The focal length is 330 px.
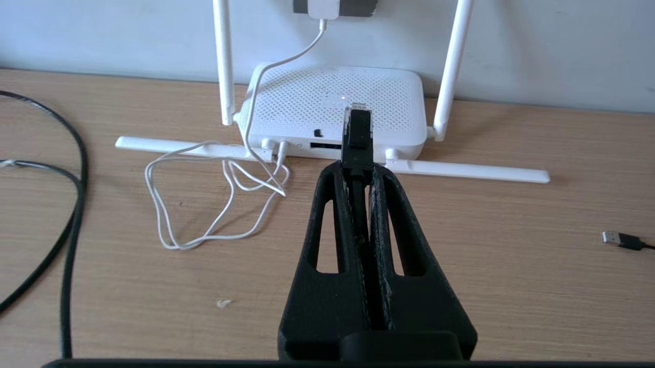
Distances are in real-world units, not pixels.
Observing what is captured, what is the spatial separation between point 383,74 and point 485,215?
19.0 cm

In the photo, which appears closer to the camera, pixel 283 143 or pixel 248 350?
pixel 248 350

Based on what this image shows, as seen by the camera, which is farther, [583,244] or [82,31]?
[82,31]

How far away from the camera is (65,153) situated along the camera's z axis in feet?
1.159

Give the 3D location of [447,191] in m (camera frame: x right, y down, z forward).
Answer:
(0.122, 0.004, 0.338)

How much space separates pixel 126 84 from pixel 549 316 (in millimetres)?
500

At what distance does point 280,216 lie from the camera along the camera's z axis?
319 mm

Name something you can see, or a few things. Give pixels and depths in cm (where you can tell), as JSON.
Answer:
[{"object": "ethernet cable", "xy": [81, 198]}, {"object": "router", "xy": [307, 102], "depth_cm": 35.4}]

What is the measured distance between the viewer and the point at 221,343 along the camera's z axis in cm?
25.6

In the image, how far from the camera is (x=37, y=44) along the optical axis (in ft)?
1.228

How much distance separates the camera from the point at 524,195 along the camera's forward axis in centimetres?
33.6

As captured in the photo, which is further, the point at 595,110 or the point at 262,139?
the point at 595,110

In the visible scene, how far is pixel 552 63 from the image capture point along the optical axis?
0.390 m

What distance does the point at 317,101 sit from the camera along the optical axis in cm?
35.5

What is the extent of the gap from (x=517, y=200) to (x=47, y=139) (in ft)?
1.633

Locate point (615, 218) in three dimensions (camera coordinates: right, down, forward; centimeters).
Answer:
(28.1, 3.1, 32.3)

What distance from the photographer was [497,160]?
1.188ft

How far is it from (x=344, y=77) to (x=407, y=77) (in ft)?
0.238
